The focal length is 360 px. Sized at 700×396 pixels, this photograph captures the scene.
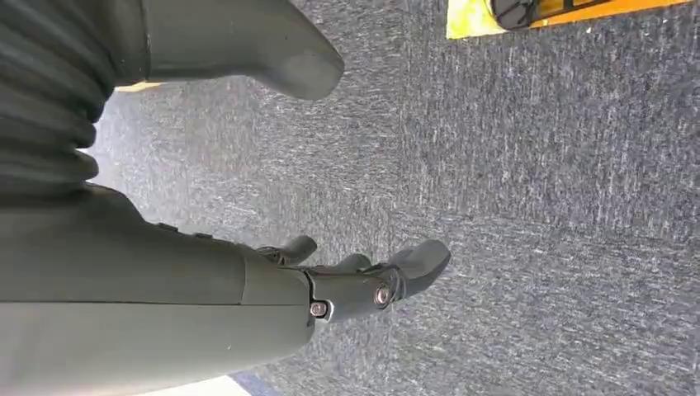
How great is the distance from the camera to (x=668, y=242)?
17.16 inches

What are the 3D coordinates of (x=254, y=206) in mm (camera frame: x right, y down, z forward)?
(-269, 17, 1002)

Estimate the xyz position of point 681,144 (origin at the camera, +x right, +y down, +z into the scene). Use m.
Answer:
(0.387, -0.065, 0.414)

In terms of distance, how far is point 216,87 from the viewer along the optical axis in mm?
1038

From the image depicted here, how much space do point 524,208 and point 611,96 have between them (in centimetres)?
18.3

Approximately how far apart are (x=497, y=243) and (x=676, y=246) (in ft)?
0.71

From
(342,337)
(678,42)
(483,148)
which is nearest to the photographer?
(678,42)

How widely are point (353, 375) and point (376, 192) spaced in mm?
450

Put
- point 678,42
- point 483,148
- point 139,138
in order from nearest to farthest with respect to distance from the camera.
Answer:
point 678,42 < point 483,148 < point 139,138

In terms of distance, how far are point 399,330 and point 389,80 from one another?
49.5cm

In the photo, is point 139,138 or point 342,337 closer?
point 342,337

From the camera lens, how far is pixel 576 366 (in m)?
0.53

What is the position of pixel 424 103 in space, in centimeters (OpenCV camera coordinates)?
(12.8, -16.9, 61.9)

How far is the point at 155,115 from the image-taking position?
4.403 ft

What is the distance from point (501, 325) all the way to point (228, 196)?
0.83m

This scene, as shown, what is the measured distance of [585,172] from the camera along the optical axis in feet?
1.57

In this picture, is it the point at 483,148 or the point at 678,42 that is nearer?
the point at 678,42

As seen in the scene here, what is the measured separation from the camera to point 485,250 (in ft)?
1.92

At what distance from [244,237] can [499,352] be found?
0.74 meters

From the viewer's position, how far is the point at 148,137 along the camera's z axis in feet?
4.64

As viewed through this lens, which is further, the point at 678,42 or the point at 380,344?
the point at 380,344

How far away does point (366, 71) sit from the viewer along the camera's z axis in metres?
0.69

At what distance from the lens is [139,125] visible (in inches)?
57.60
